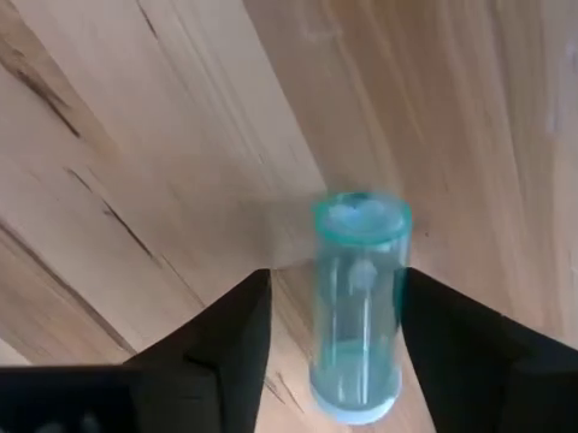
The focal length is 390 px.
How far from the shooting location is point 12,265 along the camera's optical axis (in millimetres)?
123

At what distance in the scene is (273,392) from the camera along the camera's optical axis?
15.2cm

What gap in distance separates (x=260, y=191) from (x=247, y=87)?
0.088 ft

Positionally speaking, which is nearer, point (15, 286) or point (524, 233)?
point (524, 233)

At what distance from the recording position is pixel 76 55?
8.6 cm

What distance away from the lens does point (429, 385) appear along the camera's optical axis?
8.5cm

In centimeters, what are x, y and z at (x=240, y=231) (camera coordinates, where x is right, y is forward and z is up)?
(-1.3, 10.9, -0.4)

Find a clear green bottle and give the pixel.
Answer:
(359, 300)

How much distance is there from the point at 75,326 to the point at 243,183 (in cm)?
8.7

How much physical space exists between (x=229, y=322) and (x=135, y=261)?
2.28 inches

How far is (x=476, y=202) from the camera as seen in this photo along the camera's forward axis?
0.098 m

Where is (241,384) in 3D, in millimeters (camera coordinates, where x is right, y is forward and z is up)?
(-9, 71, -30)

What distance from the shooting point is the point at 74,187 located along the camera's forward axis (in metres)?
0.105

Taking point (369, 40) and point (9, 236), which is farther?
point (9, 236)

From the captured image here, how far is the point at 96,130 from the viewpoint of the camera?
0.095 m

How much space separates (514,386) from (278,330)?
0.276 ft

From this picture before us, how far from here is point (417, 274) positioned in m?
0.099

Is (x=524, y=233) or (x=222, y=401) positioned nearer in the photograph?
(x=222, y=401)
